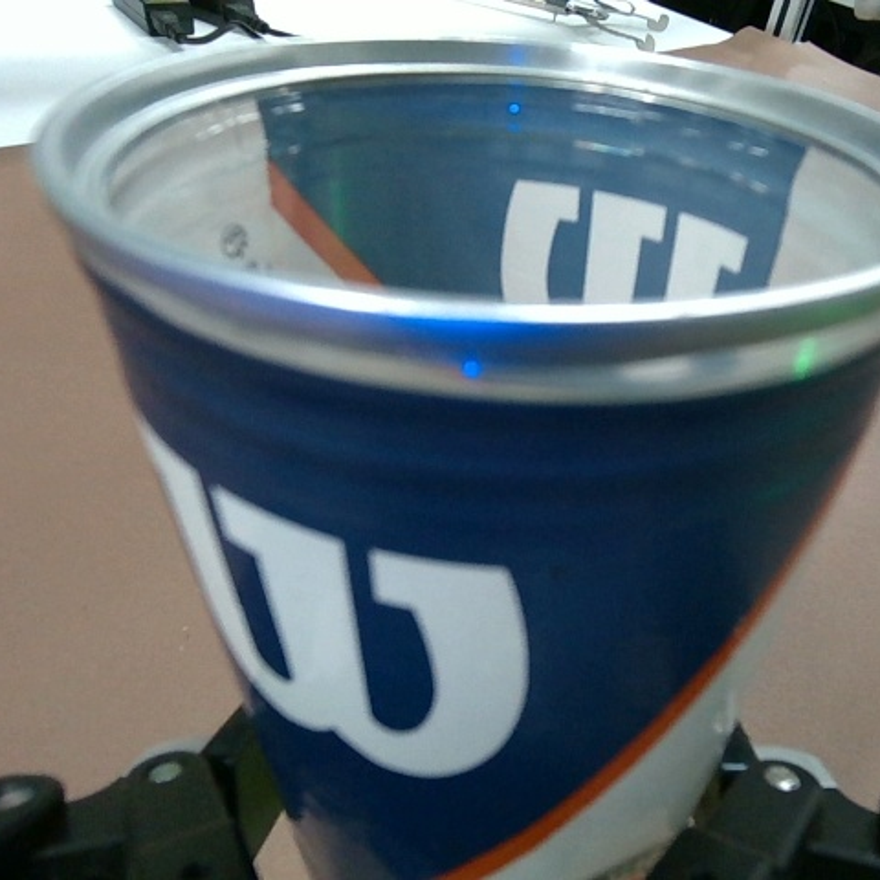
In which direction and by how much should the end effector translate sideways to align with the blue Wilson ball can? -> right: 0.008 m
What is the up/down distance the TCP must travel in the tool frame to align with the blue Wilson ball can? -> up: 0.080 m
